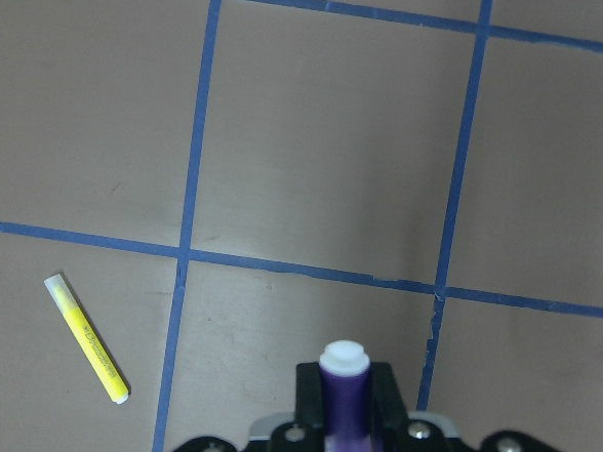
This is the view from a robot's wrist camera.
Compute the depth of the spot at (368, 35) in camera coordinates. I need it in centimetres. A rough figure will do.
43 cm.
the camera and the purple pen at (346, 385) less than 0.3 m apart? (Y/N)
Y.
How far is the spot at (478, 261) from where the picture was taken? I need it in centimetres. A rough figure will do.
44 cm.
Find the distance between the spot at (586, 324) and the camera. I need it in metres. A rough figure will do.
0.44 m.
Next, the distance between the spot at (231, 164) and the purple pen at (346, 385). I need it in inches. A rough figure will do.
13 in.
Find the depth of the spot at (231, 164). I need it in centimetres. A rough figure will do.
44 cm.
